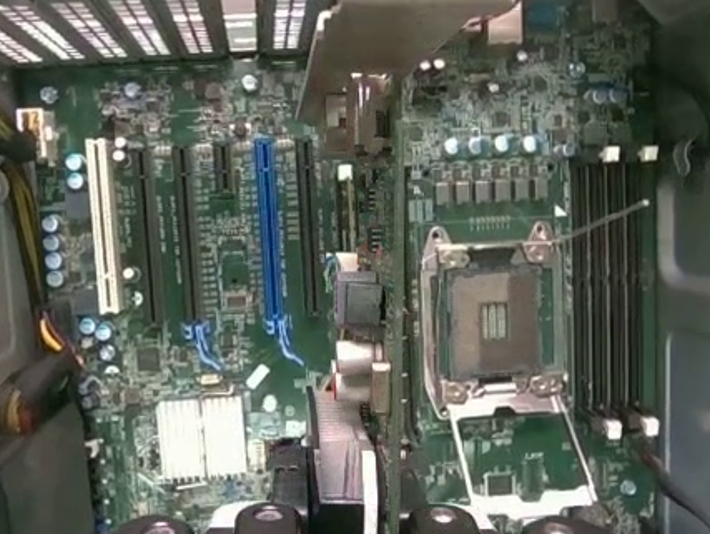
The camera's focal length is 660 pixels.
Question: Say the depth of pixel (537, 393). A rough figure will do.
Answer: Estimated at 35 cm.

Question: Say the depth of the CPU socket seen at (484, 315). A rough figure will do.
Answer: Estimated at 35 cm.

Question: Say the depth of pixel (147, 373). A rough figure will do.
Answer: Estimated at 33 cm.

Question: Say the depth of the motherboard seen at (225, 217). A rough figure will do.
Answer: Estimated at 33 cm.

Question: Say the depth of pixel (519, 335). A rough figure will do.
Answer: Estimated at 35 cm.

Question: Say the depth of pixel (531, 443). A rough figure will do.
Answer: Estimated at 36 cm.

